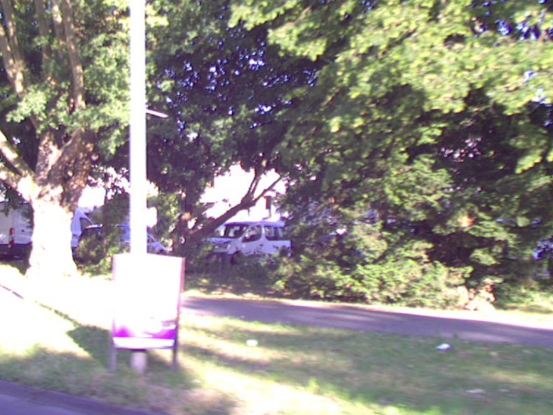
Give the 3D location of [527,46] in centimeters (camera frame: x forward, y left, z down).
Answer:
(1116, -333, -210)

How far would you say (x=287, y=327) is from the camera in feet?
32.6

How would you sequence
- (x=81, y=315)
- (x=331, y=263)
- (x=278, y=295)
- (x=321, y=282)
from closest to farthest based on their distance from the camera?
(x=81, y=315), (x=278, y=295), (x=321, y=282), (x=331, y=263)

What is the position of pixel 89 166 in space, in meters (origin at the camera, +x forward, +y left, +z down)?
(22.34, 5.47, -1.16)

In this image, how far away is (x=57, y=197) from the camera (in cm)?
2220

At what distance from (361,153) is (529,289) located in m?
4.22

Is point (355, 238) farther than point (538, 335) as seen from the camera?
Yes

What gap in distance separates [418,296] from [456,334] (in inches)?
249

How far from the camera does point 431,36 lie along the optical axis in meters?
11.0

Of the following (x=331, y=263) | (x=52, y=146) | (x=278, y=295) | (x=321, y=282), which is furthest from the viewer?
(x=52, y=146)

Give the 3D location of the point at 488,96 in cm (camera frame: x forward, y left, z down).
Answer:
(1671, -423, -218)

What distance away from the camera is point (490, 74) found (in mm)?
11073

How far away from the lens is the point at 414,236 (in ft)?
52.6

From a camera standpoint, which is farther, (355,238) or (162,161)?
(162,161)

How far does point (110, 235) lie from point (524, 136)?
46.4ft

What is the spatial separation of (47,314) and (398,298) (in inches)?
303

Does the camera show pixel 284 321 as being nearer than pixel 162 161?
Yes

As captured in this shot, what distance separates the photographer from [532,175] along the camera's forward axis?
1495cm

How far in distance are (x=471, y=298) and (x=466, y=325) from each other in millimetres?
4802

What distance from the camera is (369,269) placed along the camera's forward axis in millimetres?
15564

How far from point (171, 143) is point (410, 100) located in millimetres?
12025

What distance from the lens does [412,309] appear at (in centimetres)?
1293

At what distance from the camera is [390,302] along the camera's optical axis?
45.7ft
